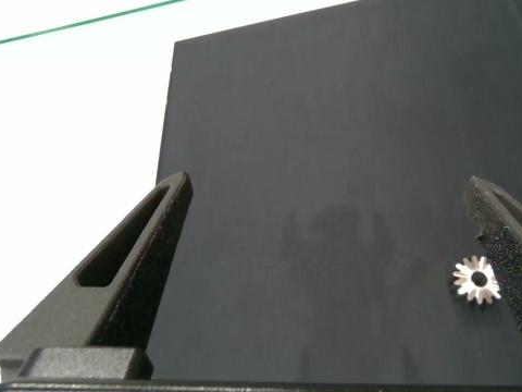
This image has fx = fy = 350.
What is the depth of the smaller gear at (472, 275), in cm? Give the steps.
True size ~ 4.6 cm
Endpoints: (466, 258), (482, 301)
Size in the image = sqrt((482 - 466)**2 + (301 - 258)**2) = 46 px
Depth = focal length * true size / size in the image = 350 * 4.6 / 46 = 35.0 cm
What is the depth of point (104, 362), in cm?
6.2
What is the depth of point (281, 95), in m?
0.577
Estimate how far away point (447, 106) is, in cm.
51.0
